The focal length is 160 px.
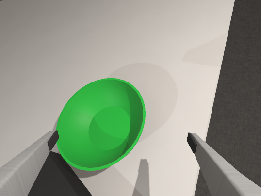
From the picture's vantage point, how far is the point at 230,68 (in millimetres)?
1082

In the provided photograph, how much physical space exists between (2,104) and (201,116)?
1.311 feet

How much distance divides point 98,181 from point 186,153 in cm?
11.7

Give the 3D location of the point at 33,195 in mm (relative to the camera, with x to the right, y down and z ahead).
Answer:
(-115, 116, 190)

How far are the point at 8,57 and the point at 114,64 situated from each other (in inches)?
13.84

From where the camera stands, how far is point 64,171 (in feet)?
0.661

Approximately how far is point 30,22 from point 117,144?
1.778 ft

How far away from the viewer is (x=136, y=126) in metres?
0.214

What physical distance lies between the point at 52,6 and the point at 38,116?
434 millimetres

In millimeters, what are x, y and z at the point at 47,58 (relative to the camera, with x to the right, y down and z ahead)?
(-206, -97, 386)

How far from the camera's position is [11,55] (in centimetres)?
44.5

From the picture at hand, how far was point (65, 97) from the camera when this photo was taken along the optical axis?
0.986 ft

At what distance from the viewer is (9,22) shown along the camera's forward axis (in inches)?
22.89

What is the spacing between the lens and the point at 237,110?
3.088 ft

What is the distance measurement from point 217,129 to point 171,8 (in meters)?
0.806

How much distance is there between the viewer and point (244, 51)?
3.666 feet

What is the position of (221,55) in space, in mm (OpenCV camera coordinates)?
(141, -65, 246)

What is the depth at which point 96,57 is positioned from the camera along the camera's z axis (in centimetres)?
33.2
